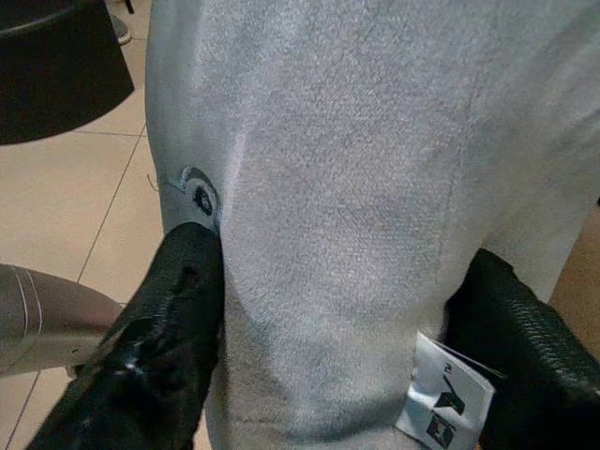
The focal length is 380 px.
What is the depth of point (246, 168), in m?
0.07
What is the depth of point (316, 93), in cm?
6.2
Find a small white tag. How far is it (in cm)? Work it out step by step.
Position in the image: (441, 388)
Endpoints: (409, 387), (490, 407)
Apparent size = √((490 - 409)² + (407 - 387)²) = 83 px
True size ≈ 1.5 cm
Distance from the camera = focal length × true size / apparent size = 380 × 1.5 / 83 = 6.9 cm
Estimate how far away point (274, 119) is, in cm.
6.5
